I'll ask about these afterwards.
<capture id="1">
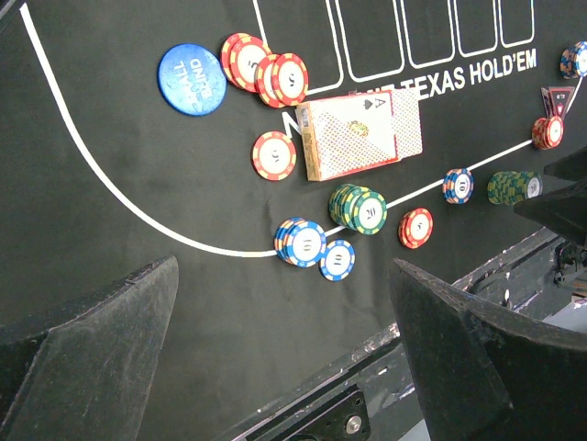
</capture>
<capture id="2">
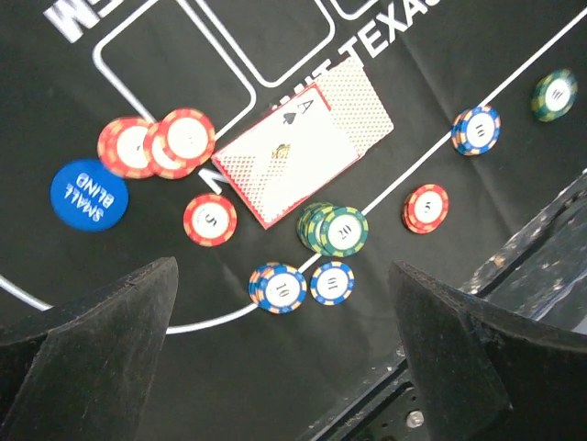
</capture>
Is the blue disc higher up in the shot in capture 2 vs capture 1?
no

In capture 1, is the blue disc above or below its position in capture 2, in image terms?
above

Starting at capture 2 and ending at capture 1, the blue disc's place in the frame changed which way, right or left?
right

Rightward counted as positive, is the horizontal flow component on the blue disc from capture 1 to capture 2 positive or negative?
negative

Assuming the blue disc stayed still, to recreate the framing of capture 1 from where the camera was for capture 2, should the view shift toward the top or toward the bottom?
toward the bottom

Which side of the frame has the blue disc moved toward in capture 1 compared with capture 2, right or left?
right

